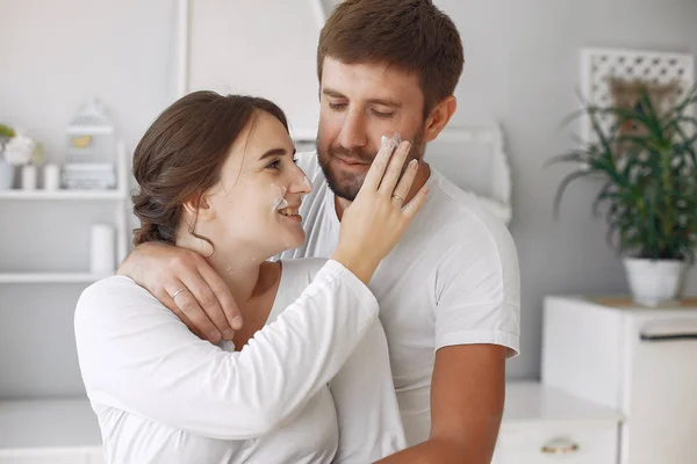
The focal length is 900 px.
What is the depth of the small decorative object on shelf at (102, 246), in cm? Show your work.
Endpoints: (102, 223), (102, 275)
Real size ≈ 17.7 cm
Apparent size = 275 - 223 = 52 px
Distance from the camera = focal length × real size / apparent size = 900 × 17.7 / 52 = 306.3 cm
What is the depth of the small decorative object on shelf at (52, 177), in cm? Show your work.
Endpoints: (51, 163), (51, 191)
Real size ≈ 9.3 cm
Apparent size = 191 - 163 = 28 px
Distance from the camera = focal length × real size / apparent size = 900 × 9.3 / 28 = 298.9 cm
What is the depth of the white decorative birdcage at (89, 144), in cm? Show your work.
Endpoints: (93, 98), (93, 190)
Real size ≈ 31.3 cm
Apparent size = 190 - 98 = 92 px
Distance from the camera = focal length × real size / apparent size = 900 × 31.3 / 92 = 306.2 cm
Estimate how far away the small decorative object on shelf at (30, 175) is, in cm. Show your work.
Endpoints: (29, 164), (29, 190)
Real size ≈ 8.8 cm
Apparent size = 190 - 164 = 26 px
Distance from the camera = focal length × real size / apparent size = 900 × 8.8 / 26 = 304.6 cm
